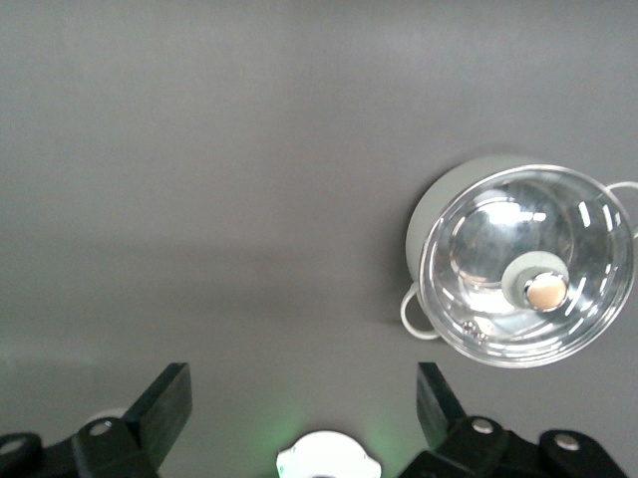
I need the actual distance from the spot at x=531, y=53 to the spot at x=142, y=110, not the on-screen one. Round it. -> 0.54 meters
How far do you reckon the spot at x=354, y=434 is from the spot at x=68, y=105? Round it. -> 0.71 meters
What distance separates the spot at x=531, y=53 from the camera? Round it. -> 0.50 meters
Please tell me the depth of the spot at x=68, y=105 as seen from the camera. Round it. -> 0.56 meters
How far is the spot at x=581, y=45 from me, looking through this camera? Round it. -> 0.49 meters
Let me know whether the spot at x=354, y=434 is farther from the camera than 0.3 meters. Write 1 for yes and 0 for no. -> 1
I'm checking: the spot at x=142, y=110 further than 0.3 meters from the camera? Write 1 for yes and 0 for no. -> 1
